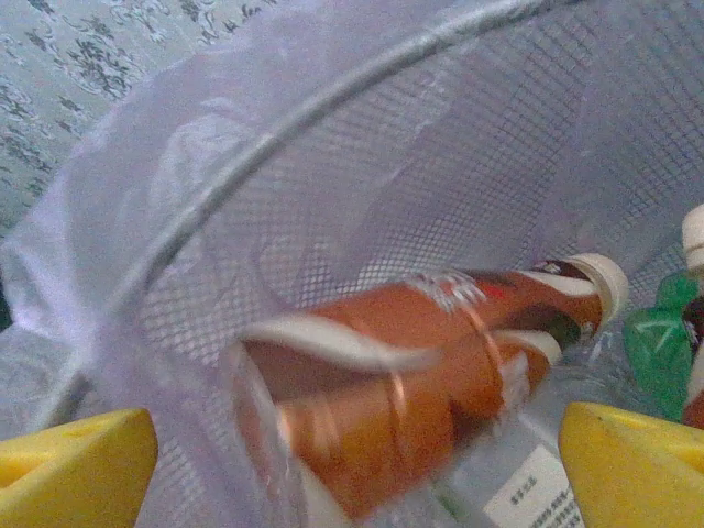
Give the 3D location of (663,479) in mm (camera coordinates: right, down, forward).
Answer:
(47, 32, 64)

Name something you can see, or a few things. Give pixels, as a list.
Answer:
- blurred copper-brown bottle [441,352]

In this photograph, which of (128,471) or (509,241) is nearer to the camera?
(128,471)

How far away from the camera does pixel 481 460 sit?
16.2cm

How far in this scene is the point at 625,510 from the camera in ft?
0.240

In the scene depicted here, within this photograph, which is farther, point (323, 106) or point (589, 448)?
point (323, 106)

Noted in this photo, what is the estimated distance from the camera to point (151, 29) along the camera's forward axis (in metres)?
0.227

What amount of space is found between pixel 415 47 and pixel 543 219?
0.099 meters

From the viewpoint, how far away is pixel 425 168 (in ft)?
0.501

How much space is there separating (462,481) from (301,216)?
117mm

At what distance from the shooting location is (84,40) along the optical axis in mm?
244

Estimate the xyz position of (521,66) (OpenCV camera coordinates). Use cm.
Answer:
(5.0, -5.9, 12.6)

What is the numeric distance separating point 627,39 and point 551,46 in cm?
2.0

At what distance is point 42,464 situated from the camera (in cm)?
6.7

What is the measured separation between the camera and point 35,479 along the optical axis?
63 millimetres

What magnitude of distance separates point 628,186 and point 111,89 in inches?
11.81

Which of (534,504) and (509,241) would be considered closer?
(534,504)

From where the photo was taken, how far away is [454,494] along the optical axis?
164mm
